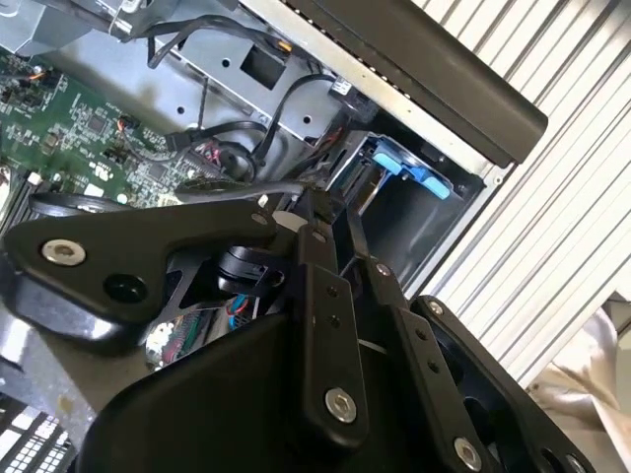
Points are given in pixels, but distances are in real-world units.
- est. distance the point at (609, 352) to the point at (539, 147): 60.1 centimeters.
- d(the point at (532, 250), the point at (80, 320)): 43.7 centimeters.
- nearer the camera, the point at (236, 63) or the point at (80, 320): The point at (80, 320).
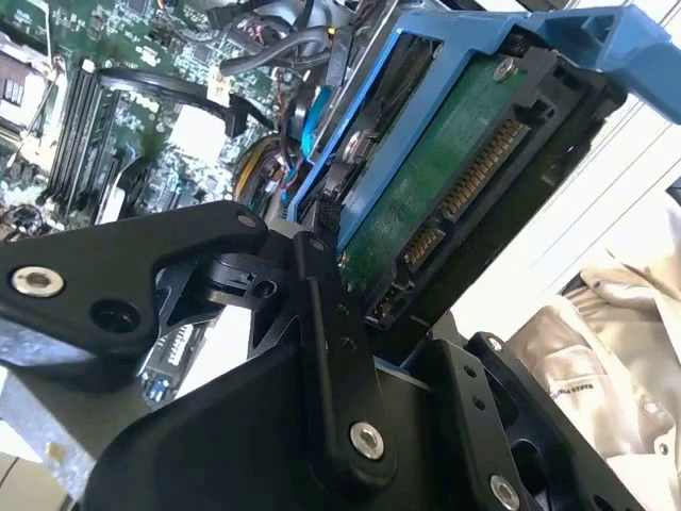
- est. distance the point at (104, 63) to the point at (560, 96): 38.4 centimeters.
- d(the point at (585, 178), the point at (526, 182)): 42.0 centimeters.
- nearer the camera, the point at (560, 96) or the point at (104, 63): The point at (560, 96).
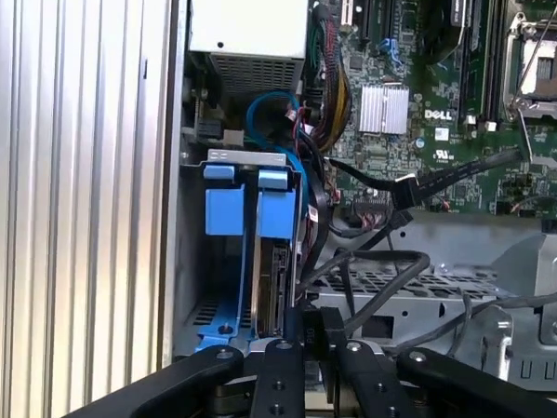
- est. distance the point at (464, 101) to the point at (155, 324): 36.7 centimeters.
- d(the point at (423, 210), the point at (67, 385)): 39.5 centimeters.
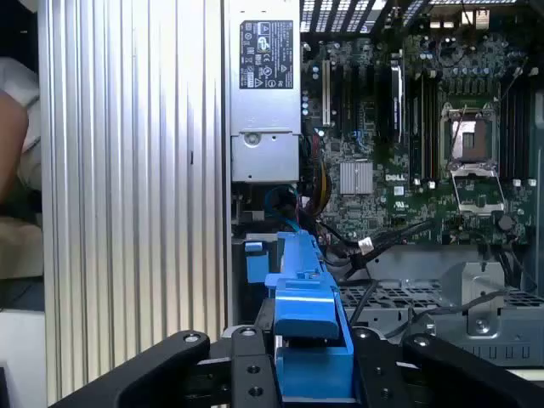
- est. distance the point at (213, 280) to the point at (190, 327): 7.8 centimeters.
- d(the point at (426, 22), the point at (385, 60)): 7.1 centimeters.
